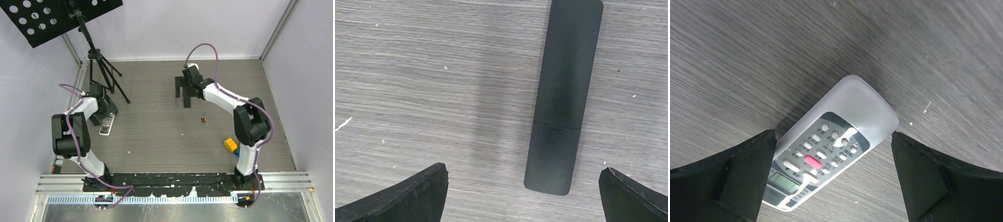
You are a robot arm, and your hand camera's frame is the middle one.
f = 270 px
The approach depth from the fingertips to the slim black bar near (566, 96) is about 80 millimeters.
To center on the slim black bar near (566, 96), the arm must translate right.
